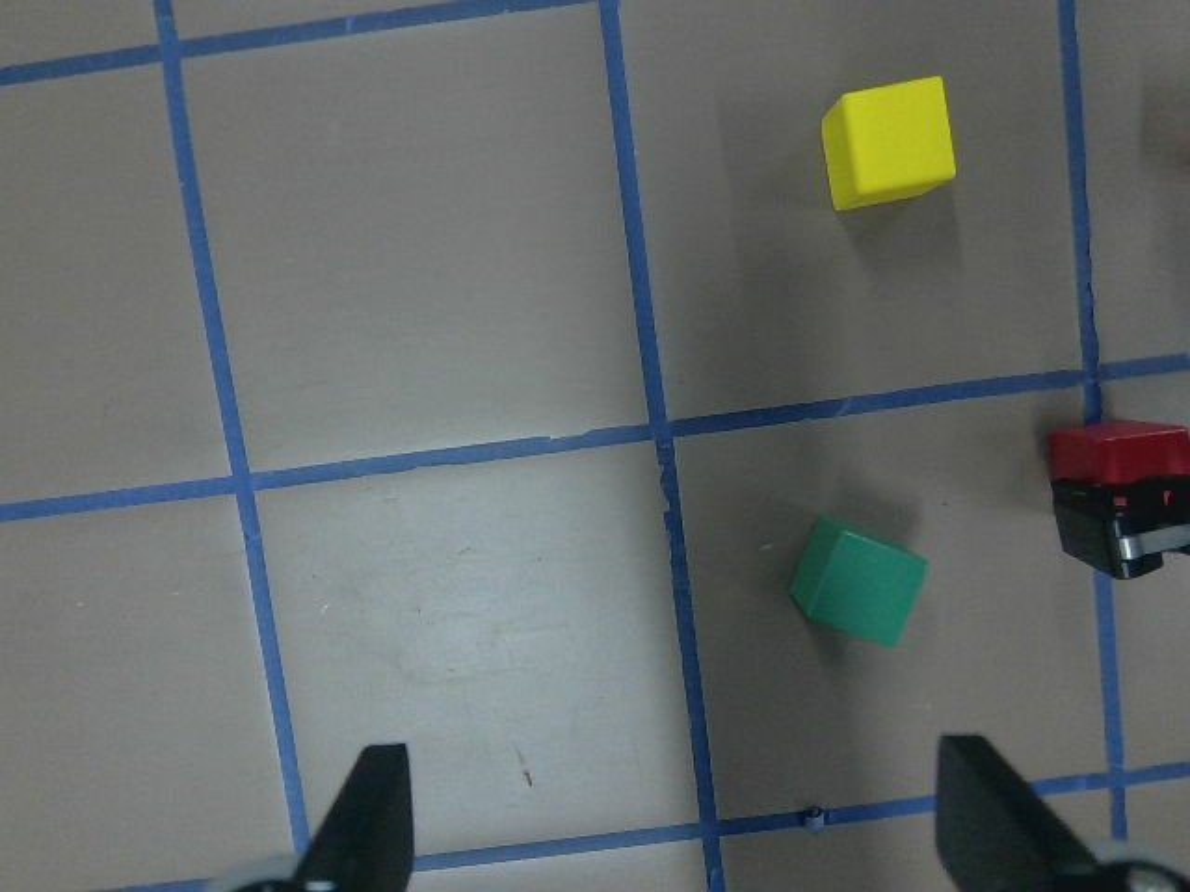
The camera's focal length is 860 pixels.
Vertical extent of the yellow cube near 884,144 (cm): 4.8
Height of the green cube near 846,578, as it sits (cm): 4.3
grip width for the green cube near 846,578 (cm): 6.3
